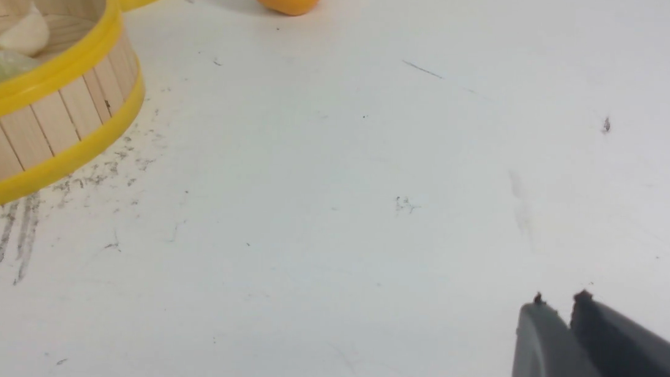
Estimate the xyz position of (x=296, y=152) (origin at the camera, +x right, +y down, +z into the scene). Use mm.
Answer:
(-25, -23, 357)

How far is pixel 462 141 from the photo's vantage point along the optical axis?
0.356m

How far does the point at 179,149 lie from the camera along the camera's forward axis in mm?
366

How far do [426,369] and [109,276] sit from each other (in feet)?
0.547

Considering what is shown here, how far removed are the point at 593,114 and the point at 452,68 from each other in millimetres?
107

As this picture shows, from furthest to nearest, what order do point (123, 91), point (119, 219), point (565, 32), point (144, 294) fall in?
point (565, 32), point (123, 91), point (119, 219), point (144, 294)

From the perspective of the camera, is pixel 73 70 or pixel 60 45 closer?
pixel 73 70

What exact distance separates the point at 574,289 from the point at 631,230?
5.5 cm

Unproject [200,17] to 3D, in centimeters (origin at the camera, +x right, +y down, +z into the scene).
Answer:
(-12.1, -15.4, 51.2)

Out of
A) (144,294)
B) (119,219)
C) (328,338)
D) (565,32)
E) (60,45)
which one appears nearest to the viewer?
(328,338)

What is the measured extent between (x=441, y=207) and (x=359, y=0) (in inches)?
11.06

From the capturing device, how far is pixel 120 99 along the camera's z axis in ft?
1.236

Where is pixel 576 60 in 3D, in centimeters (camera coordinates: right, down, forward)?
(18.2, -9.6, 42.1)

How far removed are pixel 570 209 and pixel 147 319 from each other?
22.9cm

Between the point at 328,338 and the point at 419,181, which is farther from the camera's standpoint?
the point at 419,181

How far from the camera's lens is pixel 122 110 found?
37.9cm

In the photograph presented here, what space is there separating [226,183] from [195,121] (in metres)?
0.075

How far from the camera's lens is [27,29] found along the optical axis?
400 mm

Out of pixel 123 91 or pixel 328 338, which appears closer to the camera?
pixel 328 338

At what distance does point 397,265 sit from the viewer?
28.2 centimetres

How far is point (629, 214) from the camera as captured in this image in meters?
0.301

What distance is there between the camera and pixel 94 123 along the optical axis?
0.358 m

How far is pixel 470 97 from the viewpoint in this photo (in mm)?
393
